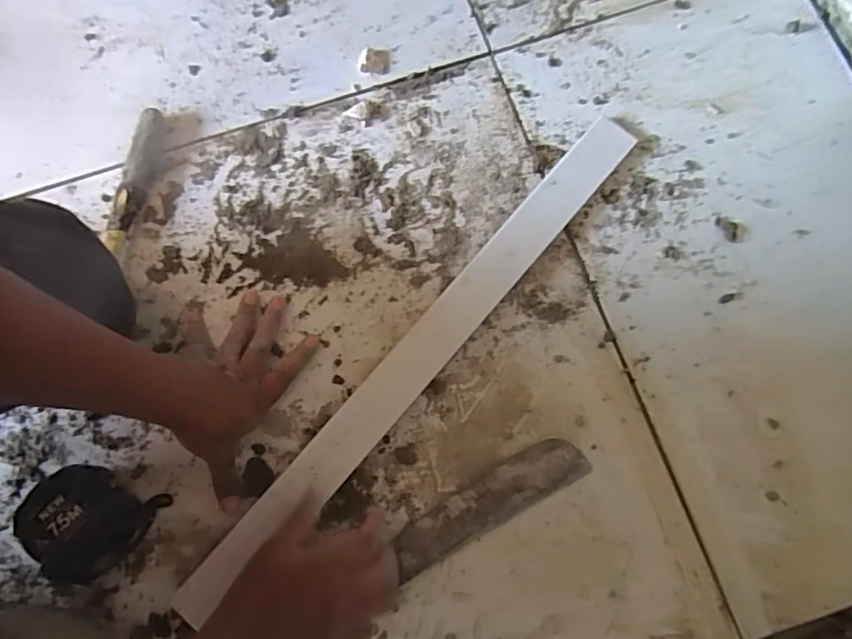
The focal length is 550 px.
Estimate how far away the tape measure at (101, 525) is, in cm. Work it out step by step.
Edge pixels: (13, 534), (171, 497)
True size ≈ 13.7 cm
Apparent size = √((171 − 13)² + (534 − 497)²) = 162 px
Depth = focal length × true size / apparent size = 550 × 13.7 / 162 = 46.5 cm
